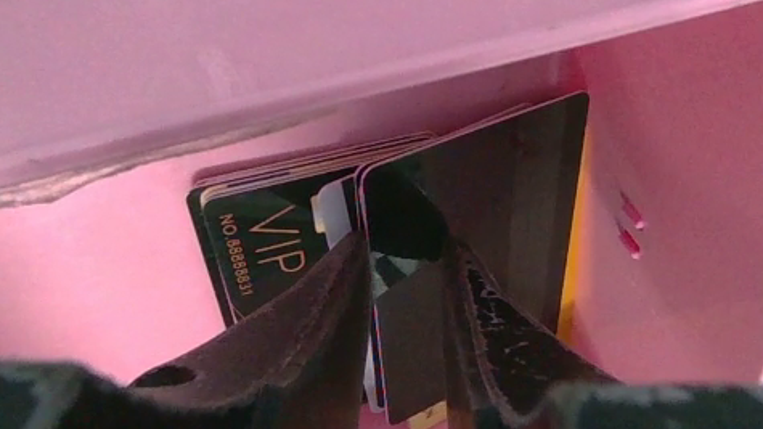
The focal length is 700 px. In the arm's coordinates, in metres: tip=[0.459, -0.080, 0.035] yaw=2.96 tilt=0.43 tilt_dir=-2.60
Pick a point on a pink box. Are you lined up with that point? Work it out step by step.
Pink box: at (113, 50)
Where the gripper would land: (398, 230)
Offset right in the picture ≈ -0.043 m
Offset up in the picture ≈ 0.065 m
Picture right, in the arm's axes = (cos(yaw), sin(yaw)) = (cos(2.96), sin(2.96)) = (-0.984, 0.181)
Picture up, in the arm's axes = (-sin(yaw), cos(yaw)) = (-0.181, -0.984)
Move = offset right × picture right + offset up × picture up = -0.043 × (-0.984, 0.181) + 0.065 × (-0.181, -0.984) = (0.031, -0.072) m
Goal = tip + move = (0.459, -0.080) + (0.031, -0.072) = (0.490, -0.152) m
Distance to move = √(0.031² + (-0.072)²) = 0.078 m
Lined up (within 0.02 m)? 0.078 ≥ 0.02, so no
